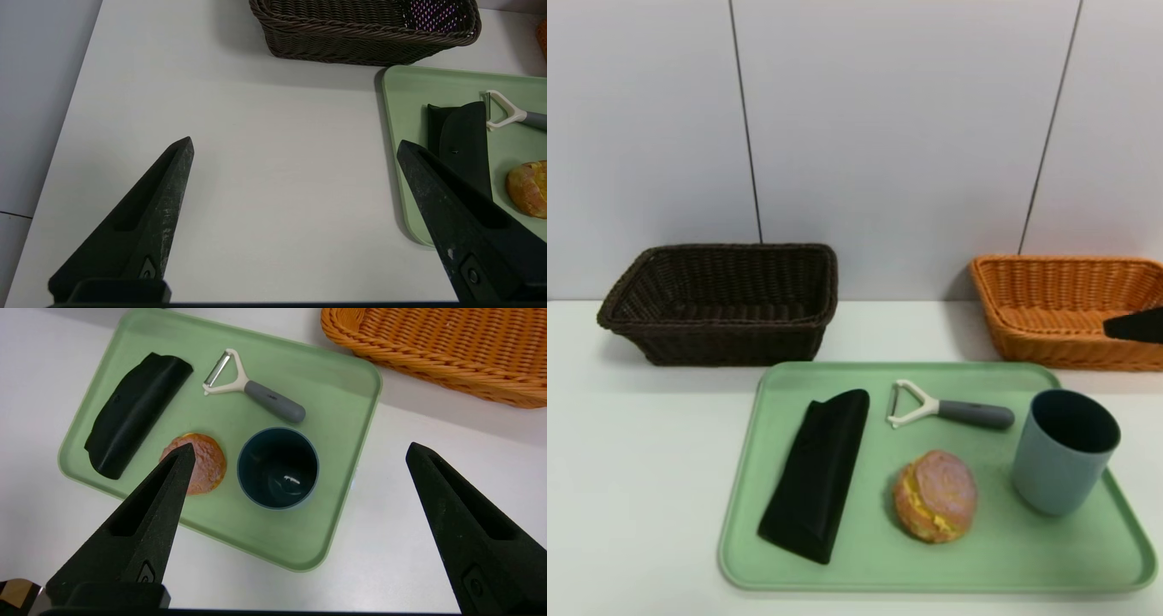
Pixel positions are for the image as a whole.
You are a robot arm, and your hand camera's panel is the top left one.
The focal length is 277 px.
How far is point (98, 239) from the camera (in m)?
0.070
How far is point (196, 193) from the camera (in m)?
0.324
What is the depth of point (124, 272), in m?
0.063
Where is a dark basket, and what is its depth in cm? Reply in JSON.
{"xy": [363, 34], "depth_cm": 32.0}
